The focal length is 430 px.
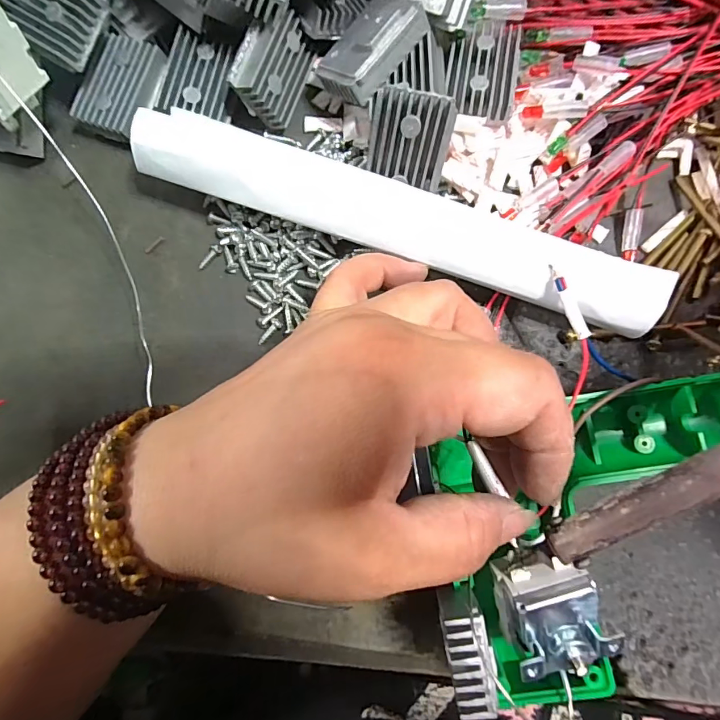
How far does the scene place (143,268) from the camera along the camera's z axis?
208 mm

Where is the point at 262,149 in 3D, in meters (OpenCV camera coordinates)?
(-0.042, -0.091, 0.186)

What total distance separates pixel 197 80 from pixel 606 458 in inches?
9.69

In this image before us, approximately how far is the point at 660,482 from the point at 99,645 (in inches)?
6.65

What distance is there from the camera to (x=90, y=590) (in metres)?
0.106

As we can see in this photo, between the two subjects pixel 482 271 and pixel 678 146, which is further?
pixel 678 146

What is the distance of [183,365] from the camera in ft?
0.653

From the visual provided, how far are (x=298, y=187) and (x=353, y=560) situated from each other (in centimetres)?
14.9

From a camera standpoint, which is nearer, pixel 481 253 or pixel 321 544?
pixel 321 544

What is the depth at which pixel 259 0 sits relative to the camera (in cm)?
17.9

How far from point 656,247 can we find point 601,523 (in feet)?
0.451

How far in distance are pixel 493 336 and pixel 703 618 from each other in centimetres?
15.1

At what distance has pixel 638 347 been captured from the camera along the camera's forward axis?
19.3 centimetres

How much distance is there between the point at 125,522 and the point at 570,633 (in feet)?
0.477

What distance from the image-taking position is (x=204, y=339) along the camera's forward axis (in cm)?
20.3

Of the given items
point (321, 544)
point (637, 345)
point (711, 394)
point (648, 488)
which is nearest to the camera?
point (321, 544)

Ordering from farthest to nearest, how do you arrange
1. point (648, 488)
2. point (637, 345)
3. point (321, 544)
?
1. point (637, 345)
2. point (648, 488)
3. point (321, 544)

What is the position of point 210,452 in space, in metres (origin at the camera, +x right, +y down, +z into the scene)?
(-0.037, 0.023, 0.108)

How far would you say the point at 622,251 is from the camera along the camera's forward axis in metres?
0.199

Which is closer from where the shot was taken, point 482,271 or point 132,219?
point 482,271

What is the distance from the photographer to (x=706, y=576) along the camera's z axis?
181mm

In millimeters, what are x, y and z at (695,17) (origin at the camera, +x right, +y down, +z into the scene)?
(150, -153, 193)

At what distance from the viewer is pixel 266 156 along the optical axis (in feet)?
0.608
